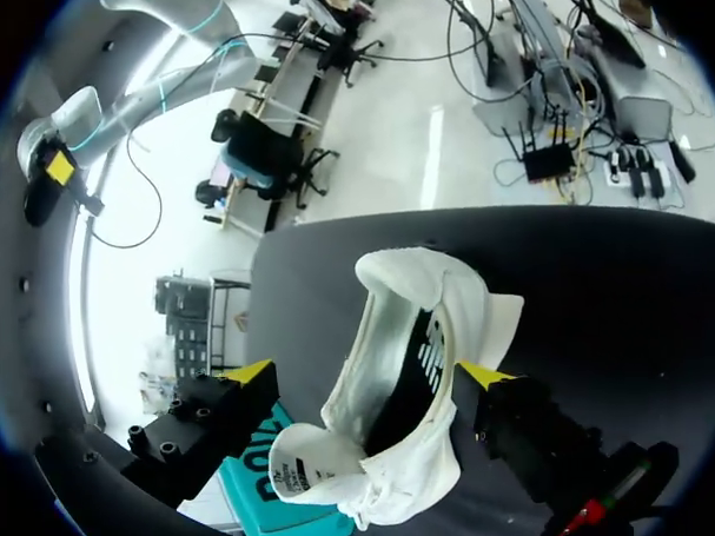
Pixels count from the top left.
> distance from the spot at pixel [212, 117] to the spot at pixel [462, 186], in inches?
118.7
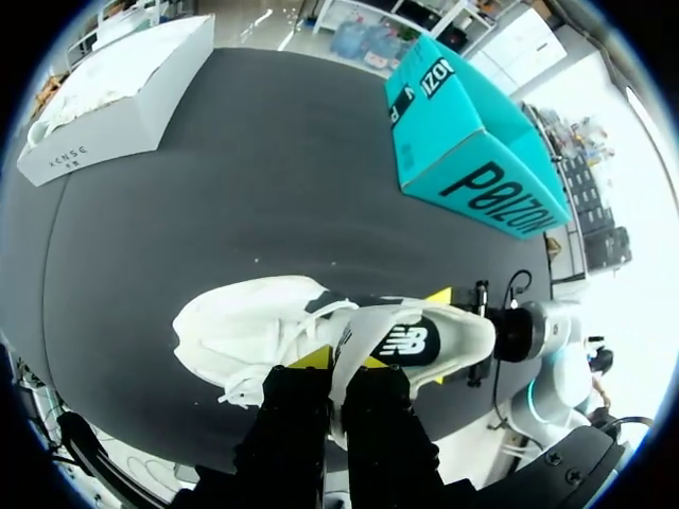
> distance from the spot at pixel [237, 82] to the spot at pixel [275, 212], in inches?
10.1
